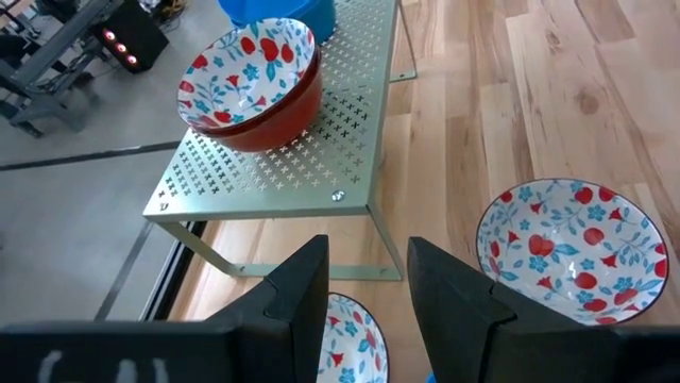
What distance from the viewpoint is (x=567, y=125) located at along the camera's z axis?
14.68 inches

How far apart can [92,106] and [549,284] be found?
382.7cm

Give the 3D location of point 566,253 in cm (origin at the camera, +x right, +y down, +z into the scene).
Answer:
(18.6, 4.9, 28.2)

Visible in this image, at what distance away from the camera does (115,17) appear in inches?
116.15

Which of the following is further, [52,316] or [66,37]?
[66,37]

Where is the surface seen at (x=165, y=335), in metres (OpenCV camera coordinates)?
(-0.018, 0.014, 0.034)

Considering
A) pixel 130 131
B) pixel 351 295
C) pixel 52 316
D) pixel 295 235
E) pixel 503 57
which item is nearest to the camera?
pixel 351 295

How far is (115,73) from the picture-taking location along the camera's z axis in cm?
336.9

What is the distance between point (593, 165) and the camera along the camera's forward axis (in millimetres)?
337

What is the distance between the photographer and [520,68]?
44.4cm

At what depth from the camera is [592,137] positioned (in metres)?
0.35

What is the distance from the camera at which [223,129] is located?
237 millimetres

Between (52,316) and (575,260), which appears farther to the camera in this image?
(52,316)

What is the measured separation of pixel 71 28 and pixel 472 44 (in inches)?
140.64

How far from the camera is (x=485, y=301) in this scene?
6.6 cm

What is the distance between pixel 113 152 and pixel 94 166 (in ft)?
0.53

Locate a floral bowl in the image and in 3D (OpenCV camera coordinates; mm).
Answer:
[570, 245], at (188, 42, 282)

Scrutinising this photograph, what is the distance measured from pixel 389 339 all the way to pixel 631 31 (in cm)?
46.4
